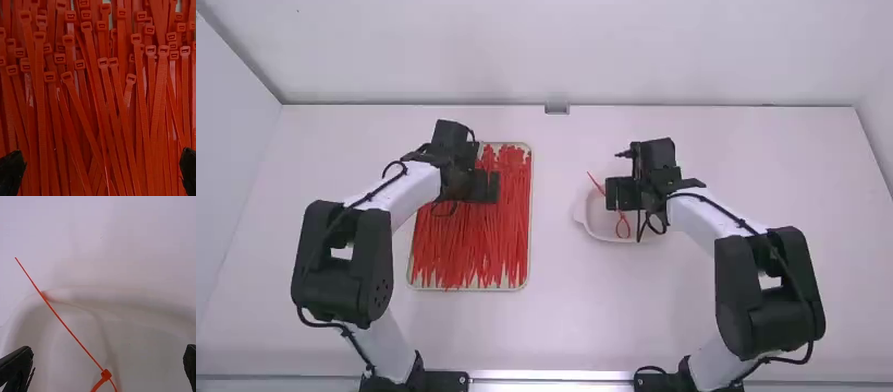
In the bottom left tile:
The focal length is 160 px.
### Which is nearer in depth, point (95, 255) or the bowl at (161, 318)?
The bowl at (161, 318), I think.

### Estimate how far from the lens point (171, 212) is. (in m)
Somewhere near 0.172 metres.

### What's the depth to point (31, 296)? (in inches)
5.7 inches or so.

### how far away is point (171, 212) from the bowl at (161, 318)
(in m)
Best guess: 0.118 metres.

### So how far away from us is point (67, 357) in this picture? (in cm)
It's 16.9 centimetres away.

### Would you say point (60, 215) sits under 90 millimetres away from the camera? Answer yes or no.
No

